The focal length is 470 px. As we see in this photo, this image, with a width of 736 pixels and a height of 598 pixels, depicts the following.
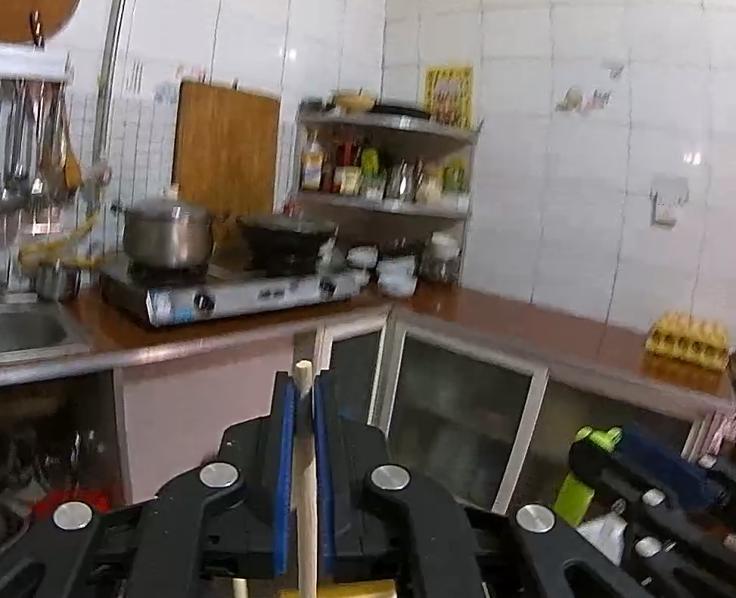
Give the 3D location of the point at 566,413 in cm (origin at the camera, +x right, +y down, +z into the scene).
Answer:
(57.4, 32.8, 123.2)

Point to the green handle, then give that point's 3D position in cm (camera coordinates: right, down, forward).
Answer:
[572,500], at (9.1, 8.7, 17.5)

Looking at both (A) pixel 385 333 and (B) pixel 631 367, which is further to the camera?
(A) pixel 385 333

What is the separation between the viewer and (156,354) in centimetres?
90.0

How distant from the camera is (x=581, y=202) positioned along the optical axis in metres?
1.647

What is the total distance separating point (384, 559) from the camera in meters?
0.066

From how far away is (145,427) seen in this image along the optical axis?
3.161ft

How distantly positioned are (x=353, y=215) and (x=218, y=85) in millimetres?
815

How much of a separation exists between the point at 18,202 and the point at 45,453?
74.1 cm

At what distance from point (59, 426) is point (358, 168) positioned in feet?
4.708

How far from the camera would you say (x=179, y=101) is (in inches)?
53.97

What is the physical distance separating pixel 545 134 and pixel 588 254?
499 millimetres

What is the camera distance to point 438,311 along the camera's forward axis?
1.528m

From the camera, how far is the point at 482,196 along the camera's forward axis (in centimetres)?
190.5

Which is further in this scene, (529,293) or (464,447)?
(529,293)

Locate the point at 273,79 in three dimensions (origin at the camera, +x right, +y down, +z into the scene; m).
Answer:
(-0.350, -0.856, 1.652)

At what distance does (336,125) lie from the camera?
1781mm
